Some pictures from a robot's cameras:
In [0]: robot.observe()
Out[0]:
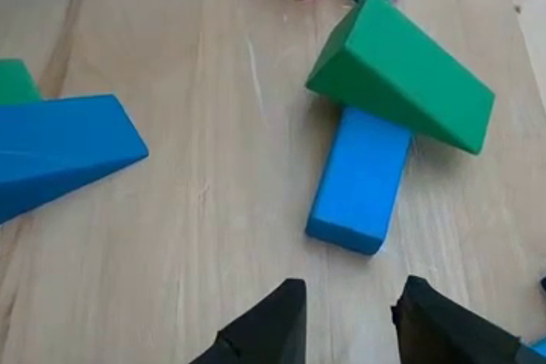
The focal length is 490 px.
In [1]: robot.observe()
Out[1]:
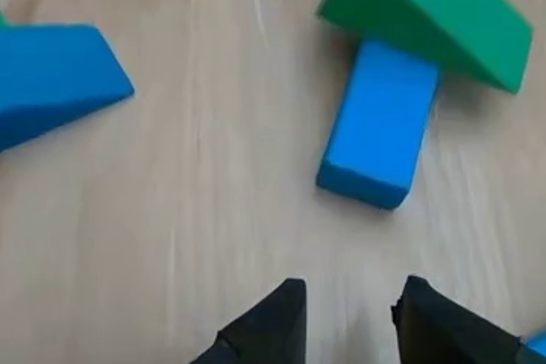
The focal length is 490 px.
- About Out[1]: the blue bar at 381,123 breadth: 2.4 cm
